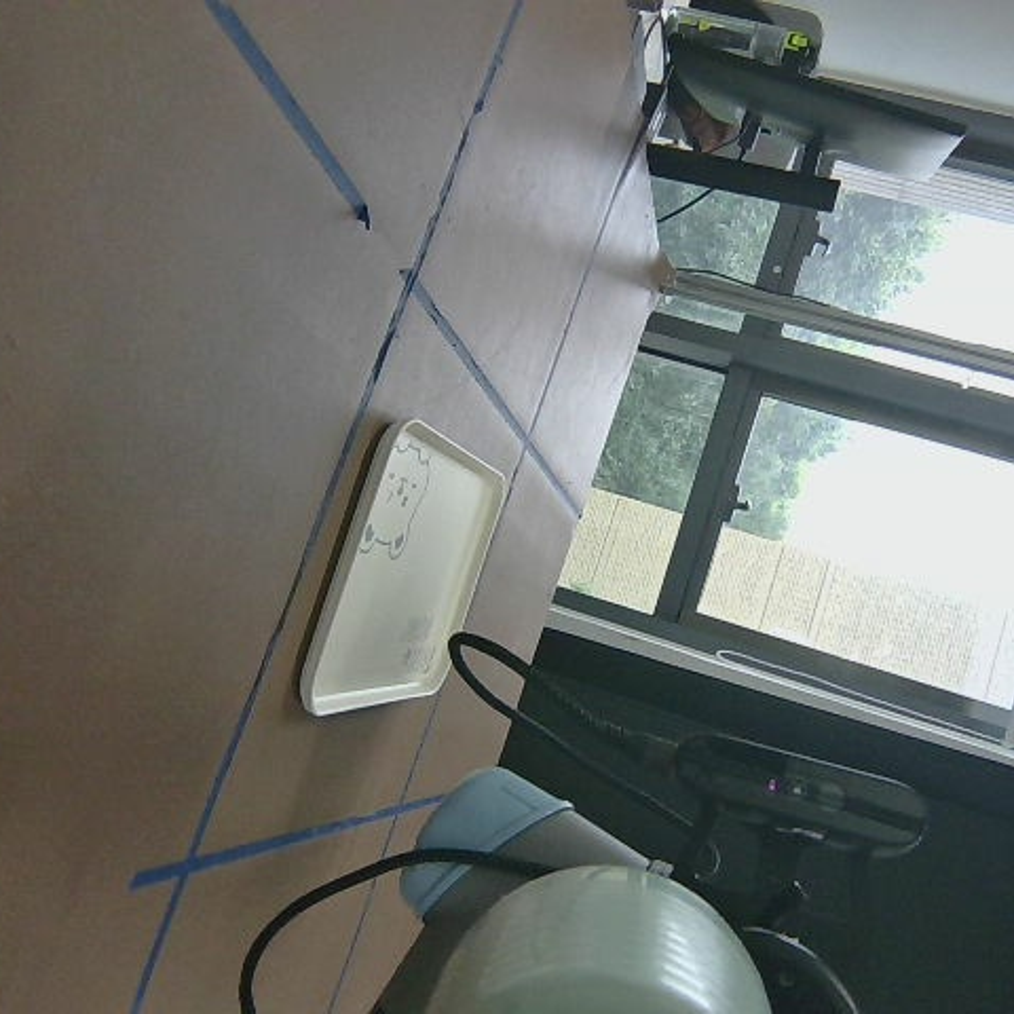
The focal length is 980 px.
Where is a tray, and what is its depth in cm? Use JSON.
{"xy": [425, 518], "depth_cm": 82.7}
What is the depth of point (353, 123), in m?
0.54
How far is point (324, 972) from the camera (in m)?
0.90
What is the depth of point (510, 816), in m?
0.49
